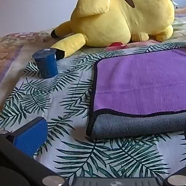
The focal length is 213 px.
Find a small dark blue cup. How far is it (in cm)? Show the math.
Location: (45, 61)
Opposite edges: (44, 49), (46, 78)
Apparent span = sqrt((46 - 44)**2 + (78 - 49)**2) = 29 px
Actual span ~ 7.7 cm
Distance from the camera = focal length * actual span / apparent span = 213 * 7.7 / 29 = 56.6 cm
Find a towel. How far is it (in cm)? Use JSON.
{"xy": [158, 88], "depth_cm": 43.2}
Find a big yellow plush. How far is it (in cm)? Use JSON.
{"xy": [123, 14], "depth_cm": 71.3}
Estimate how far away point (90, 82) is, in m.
0.50
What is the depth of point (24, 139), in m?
0.10
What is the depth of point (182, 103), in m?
0.38
